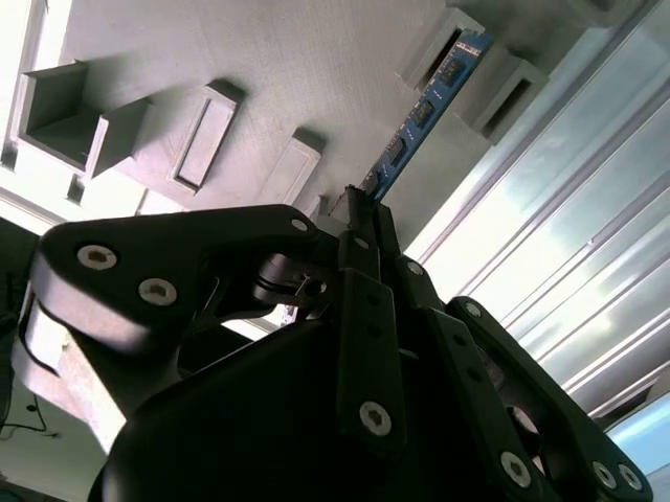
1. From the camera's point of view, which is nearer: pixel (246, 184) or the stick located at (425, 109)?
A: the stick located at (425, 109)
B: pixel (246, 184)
A: the stick located at (425, 109)
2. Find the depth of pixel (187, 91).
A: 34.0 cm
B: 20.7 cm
B: 20.7 cm
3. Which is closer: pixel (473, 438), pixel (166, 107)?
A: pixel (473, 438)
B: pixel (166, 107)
A: pixel (473, 438)
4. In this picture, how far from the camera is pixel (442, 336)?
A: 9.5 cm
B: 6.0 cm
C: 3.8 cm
A: 9.5 cm
